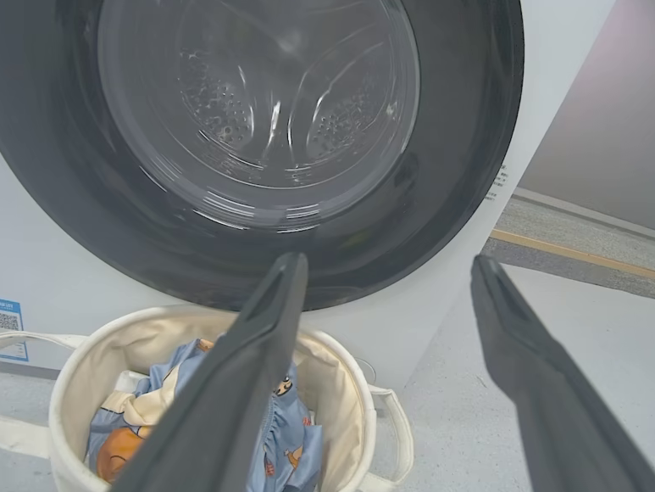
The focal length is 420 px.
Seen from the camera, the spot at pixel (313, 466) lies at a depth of 18 in.
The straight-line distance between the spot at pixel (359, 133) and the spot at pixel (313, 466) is 14 in.
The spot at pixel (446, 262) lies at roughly 21 in from the camera.
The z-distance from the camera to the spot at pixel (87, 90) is 16 in.
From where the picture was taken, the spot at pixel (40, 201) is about 18 in away.
